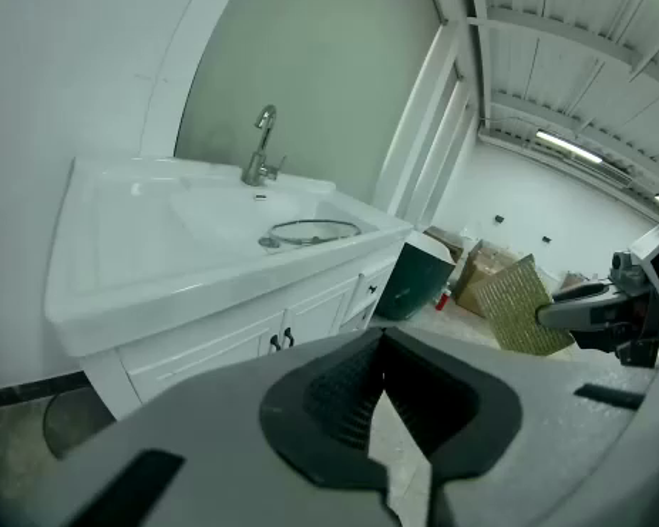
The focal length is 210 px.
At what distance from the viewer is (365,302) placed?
867mm

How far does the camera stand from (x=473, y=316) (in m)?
2.097

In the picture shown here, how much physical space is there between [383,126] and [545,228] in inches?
169.02

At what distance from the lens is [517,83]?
1.554 m

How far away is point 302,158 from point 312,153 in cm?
7.1

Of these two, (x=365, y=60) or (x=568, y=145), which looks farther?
(x=568, y=145)

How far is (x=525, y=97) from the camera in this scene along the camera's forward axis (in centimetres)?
171.0

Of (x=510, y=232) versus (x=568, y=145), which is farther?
(x=510, y=232)

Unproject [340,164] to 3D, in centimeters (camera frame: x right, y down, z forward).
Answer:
(5.7, -64.2, 130.9)

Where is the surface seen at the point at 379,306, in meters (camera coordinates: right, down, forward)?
(0.363, 0.333, 1.593)

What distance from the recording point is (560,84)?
3.538ft

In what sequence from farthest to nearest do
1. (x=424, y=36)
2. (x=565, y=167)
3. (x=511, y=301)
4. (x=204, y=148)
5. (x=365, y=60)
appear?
(x=565, y=167), (x=424, y=36), (x=365, y=60), (x=204, y=148), (x=511, y=301)

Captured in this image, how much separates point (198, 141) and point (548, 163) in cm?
519.6

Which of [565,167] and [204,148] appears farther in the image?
[565,167]

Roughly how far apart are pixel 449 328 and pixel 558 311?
196.1 centimetres

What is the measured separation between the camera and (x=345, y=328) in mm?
897

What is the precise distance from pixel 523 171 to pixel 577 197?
134.3 cm

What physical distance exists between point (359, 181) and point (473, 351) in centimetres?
165.7

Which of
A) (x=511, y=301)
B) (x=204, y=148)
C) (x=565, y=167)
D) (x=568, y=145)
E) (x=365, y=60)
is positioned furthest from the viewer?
(x=565, y=167)

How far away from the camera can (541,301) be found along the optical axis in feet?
0.554

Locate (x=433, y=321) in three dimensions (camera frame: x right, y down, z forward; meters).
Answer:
(0.929, 0.563, 1.836)

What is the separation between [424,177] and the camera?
2493 millimetres

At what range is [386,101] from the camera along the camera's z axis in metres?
1.284
